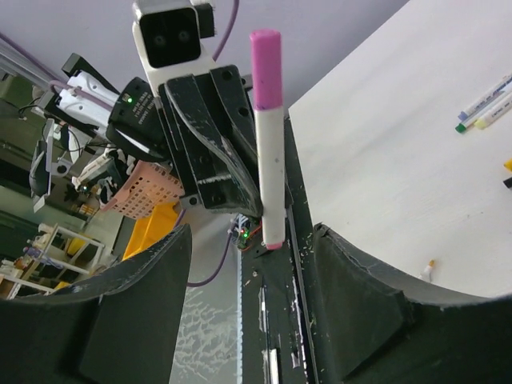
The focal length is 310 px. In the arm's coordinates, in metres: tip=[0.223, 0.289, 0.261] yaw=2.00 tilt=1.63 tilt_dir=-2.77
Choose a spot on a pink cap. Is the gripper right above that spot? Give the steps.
Pink cap: at (266, 40)
Where the gripper would land: (452, 347)
Error right in the picture ≈ 0.057 m, ignoring height (the point only appears left of the landing spot because of the viewpoint)
Error up in the picture ≈ 0.031 m
Picture right, in the arm's axes = (cos(yaw), sin(yaw)) = (cos(2.00), sin(2.00)) = (-0.416, 0.909)
Picture up, in the arm's axes = (-sin(yaw), cos(yaw)) = (-0.909, -0.416)
Move = error right · picture right + error up · picture up = 0.057 · (-0.416, 0.909) + 0.031 · (-0.909, -0.416) = (-0.052, 0.039) m
New position = tip + move = (0.223, 0.289) + (-0.052, 0.039) = (0.171, 0.328) m
Distance to move = √((-0.052)² + 0.039²) = 0.065 m
Lined up (within 0.02 m)? 0.065 ≥ 0.02, so no
